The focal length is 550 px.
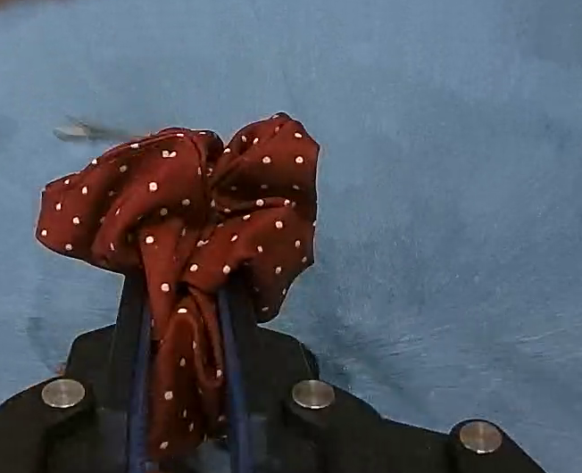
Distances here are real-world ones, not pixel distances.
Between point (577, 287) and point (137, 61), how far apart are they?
0.295 meters

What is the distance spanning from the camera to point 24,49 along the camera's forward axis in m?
0.361

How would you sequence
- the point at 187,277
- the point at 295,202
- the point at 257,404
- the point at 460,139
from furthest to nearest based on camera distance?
the point at 460,139
the point at 295,202
the point at 187,277
the point at 257,404

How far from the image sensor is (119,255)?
11.5 cm

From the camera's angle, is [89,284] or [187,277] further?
[89,284]

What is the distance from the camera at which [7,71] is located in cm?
34.5

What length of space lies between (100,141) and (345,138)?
0.138 metres

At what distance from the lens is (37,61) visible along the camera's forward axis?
0.351 metres

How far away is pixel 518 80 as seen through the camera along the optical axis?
297 mm

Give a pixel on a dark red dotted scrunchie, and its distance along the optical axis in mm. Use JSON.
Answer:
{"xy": [197, 205], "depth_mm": 116}

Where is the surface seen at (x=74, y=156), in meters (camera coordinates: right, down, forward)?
(-0.123, -0.044, 0.293)

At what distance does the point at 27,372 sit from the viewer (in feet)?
0.744

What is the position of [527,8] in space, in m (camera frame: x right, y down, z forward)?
(0.170, -0.146, 0.331)

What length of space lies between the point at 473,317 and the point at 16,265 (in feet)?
0.718

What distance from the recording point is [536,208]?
0.253 metres

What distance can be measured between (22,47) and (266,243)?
348mm

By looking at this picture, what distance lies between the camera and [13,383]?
0.224 metres

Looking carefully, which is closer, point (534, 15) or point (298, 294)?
point (298, 294)
